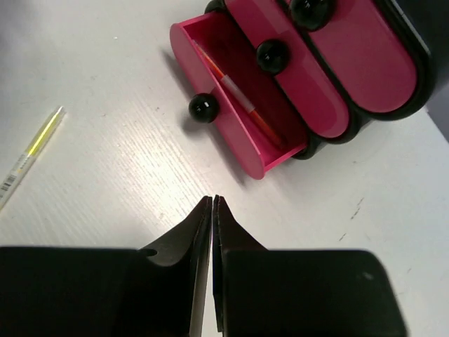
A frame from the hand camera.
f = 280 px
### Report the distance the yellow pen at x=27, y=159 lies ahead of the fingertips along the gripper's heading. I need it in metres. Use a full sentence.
Depth-wise, along the approach, the yellow pen at x=27, y=159 lies in front of the fingers by 0.078 m.

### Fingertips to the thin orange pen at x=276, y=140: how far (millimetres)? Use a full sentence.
Measured at the fingertips, my distance to the thin orange pen at x=276, y=140 is 182 mm.

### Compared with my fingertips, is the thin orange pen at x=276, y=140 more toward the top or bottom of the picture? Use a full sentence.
The thin orange pen at x=276, y=140 is nearer the top of the picture than the fingertips.

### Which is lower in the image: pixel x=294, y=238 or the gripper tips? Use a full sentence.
Pixel x=294, y=238 is lower in the image.

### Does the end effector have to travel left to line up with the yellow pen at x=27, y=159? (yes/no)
Yes

